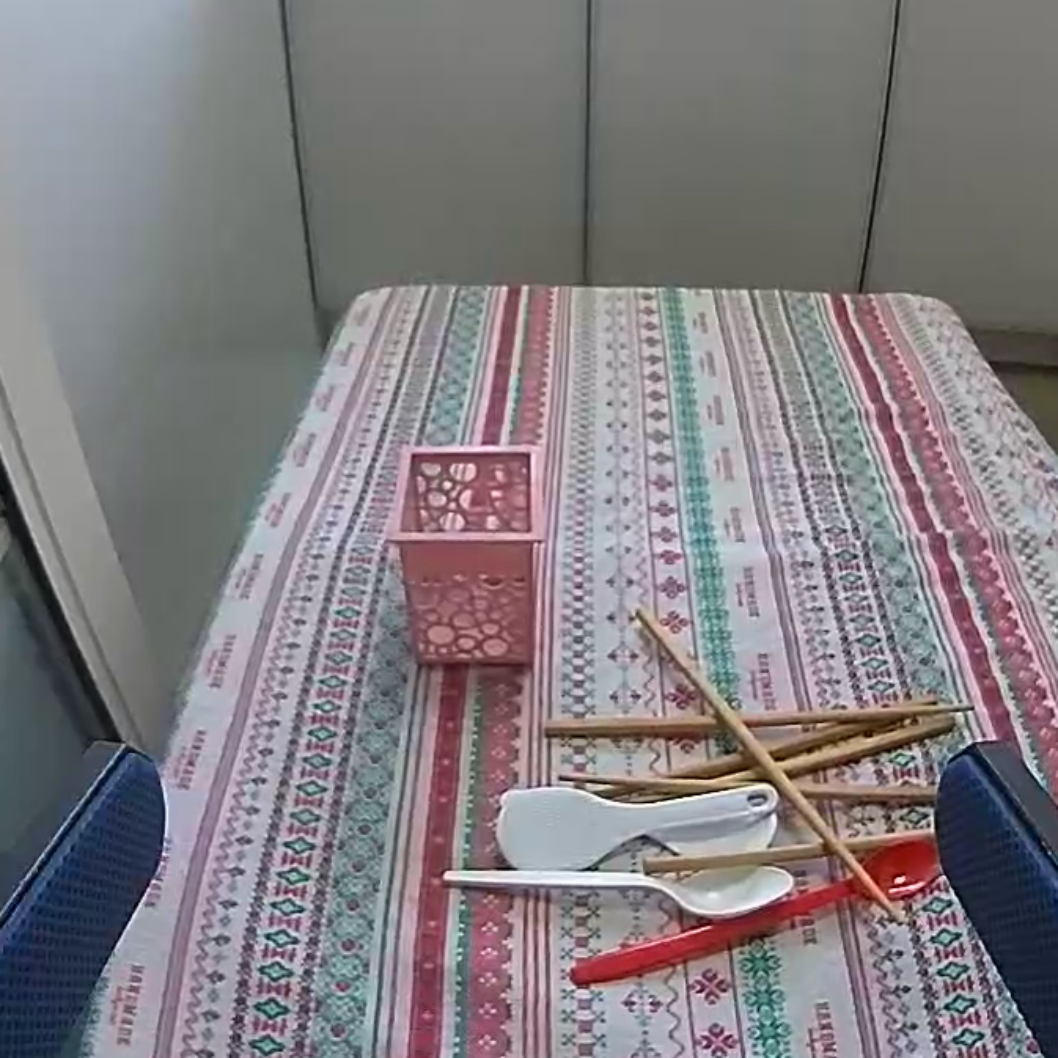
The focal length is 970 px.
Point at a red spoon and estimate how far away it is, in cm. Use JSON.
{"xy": [903, 870], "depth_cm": 42.5}
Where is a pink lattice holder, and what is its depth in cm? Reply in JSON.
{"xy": [448, 549], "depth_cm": 47.9}
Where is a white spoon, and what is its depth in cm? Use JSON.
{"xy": [546, 827], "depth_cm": 44.8}
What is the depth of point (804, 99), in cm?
117.9
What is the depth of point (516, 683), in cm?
53.0
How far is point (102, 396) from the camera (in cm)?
75.7
